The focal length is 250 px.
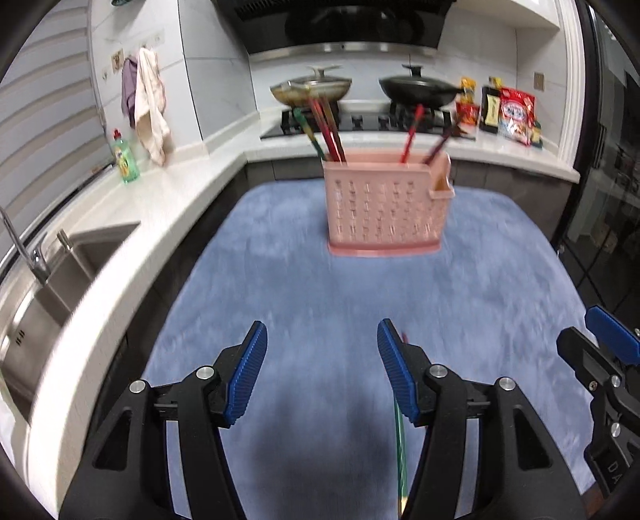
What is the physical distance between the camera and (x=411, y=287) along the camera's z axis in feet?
1.04

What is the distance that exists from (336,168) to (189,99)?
0.65m

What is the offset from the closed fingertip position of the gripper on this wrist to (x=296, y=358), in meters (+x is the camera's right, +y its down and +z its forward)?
(-0.027, 0.075, 0.128)

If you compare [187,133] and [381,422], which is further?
[187,133]

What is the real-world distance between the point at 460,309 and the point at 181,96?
2.940ft

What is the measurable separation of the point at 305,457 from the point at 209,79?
101.3cm

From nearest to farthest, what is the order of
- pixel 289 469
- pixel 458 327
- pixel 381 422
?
pixel 289 469
pixel 381 422
pixel 458 327

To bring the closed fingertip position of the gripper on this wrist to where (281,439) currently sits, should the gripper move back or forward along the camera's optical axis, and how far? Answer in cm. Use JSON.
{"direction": "forward", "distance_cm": 6.0}

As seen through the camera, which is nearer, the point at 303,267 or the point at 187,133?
the point at 303,267

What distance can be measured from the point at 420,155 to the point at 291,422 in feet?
1.24

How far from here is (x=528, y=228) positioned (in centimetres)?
39.2

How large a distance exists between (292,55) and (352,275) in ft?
3.81

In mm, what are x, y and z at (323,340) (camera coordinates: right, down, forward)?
(3, 93, 273)

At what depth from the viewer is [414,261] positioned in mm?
356

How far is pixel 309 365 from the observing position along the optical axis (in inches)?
9.88

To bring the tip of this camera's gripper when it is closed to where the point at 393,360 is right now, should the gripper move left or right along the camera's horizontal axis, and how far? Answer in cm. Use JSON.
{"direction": "right", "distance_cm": 2.9}

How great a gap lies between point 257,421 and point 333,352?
114mm

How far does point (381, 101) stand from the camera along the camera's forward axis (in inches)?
39.77

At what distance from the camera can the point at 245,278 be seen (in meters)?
0.36

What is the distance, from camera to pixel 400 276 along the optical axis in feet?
1.10

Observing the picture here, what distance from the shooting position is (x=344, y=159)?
1.042 feet

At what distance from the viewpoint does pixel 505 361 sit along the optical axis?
0.712 feet

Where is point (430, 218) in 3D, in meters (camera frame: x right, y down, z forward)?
(0.159, -0.060, 0.328)

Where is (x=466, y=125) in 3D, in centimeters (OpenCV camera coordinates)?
(66.9, -61.5, 86.1)

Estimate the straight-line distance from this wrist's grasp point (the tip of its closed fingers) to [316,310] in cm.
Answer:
17.7

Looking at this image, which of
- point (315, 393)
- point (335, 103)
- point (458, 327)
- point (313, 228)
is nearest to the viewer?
point (315, 393)

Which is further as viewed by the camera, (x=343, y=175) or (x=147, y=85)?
(x=147, y=85)
